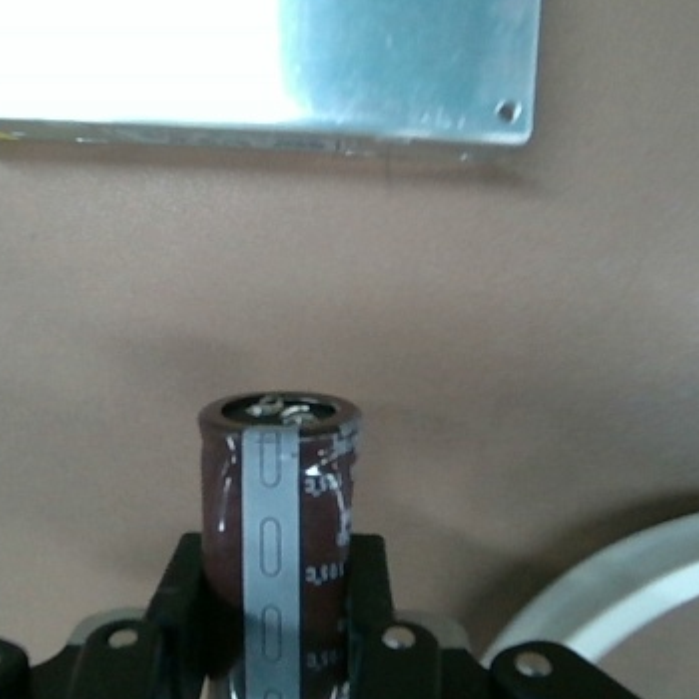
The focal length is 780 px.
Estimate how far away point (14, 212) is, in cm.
18.8
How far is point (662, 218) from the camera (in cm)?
18.6
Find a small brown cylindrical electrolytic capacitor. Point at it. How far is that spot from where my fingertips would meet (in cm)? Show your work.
Where the fingertips would meet: at (279, 606), depth ≈ 16.4 cm
Small brown cylindrical electrolytic capacitor: at (278, 450), depth ≈ 13.2 cm
Forward = object depth - fingertip depth = 13.2 - 16.4 = -3.2 cm
Right of the fingertips ≈ 0.2 cm
Down from the fingertips ≈ -3.9 cm
Distance = √(forward² + right² + down²) = √((-3.2)² + 0.2² + (-3.9)²) = 5.0 cm
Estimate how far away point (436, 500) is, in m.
0.194
